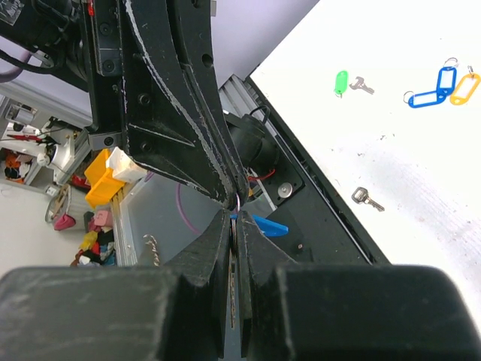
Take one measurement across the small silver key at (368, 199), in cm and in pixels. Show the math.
Actual size ~ 4.7 cm
Edges: (353, 192), (382, 206)
Apparent size = sqrt((382 - 353)**2 + (206 - 192)**2) = 32 px
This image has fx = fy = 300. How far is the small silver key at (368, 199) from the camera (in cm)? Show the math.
Distance from the camera = focal length * actual size / apparent size = 300 * 4.7 / 32 = 44.1 cm
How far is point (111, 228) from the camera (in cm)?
248.9
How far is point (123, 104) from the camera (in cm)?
16.9
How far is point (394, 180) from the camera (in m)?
0.433
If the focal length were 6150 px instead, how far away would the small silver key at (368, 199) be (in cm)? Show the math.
Distance from the camera = focal length * actual size / apparent size = 6150 * 4.7 / 32 = 903.3 cm
